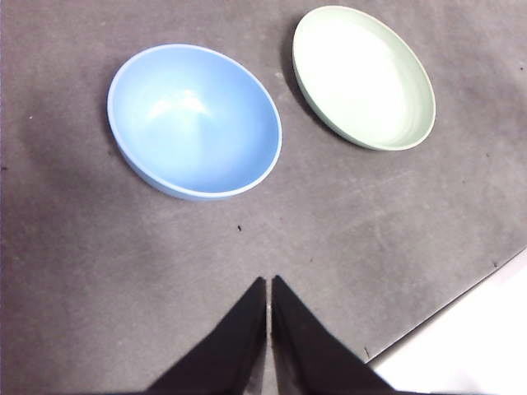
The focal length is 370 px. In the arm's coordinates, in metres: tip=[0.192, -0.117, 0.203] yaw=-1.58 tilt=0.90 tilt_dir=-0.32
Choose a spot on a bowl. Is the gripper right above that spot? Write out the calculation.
Bowl: at (195, 123)
Spot straight below the gripper: (181, 347)
Gap right in the image: about -0.012 m, ignoring height (the point only appears right of the landing spot because of the viewpoint)
Gap up in the image: about 0.188 m
Image right, in the arm's axes = (cos(yaw), sin(yaw)) = (cos(-1.58), sin(-1.58)) = (-0.009, -1.000)
Image up, in the arm's axes = (-sin(yaw), cos(yaw)) = (1.000, -0.009)
Move = gap right * image right + gap up * image up = -0.012 * (-0.009, -1.000) + 0.188 * (1.000, -0.009) = (0.188, 0.010) m
Goal = tip + move = (0.192, -0.117) + (0.188, 0.010) = (0.380, -0.107) m
Length of the move = sqrt(0.188^2 + 0.010^2) = 0.188 m
Lined up (within 0.02 m)? 0.188 >= 0.02, so no
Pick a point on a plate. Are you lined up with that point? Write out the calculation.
Plate: at (362, 76)
Spot straight below the gripper: (181, 347)
Gap right in the image: about 0.189 m
Gap up in the image: about 0.325 m
Image right, in the arm's axes = (cos(yaw), sin(yaw)) = (cos(-1.58), sin(-1.58)) = (-0.009, -1.000)
Image up, in the arm's axes = (-sin(yaw), cos(yaw)) = (1.000, -0.009)
Move = gap right * image right + gap up * image up = 0.189 * (-0.009, -1.000) + 0.325 * (1.000, -0.009) = (0.323, -0.192) m
Goal = tip + move = (0.192, -0.117) + (0.323, -0.192) = (0.515, -0.309) m
Length of the move = sqrt(0.323^2 + (-0.192)^2) = 0.376 m
Lined up (within 0.02 m)? 0.376 >= 0.02, so no
